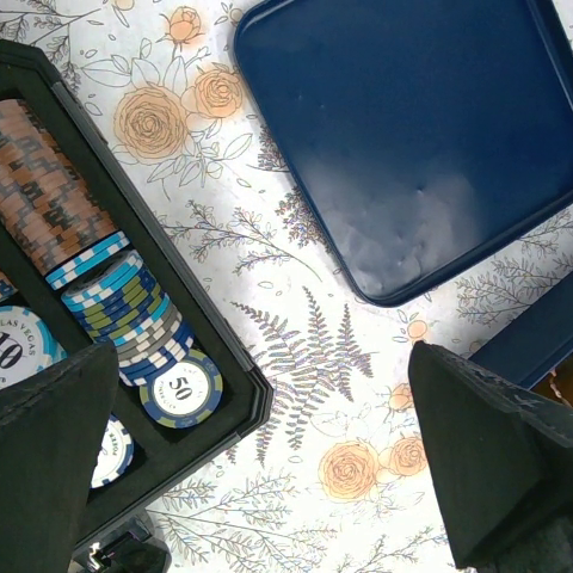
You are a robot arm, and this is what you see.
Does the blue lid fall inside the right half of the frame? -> yes
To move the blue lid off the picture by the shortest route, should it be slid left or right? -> right
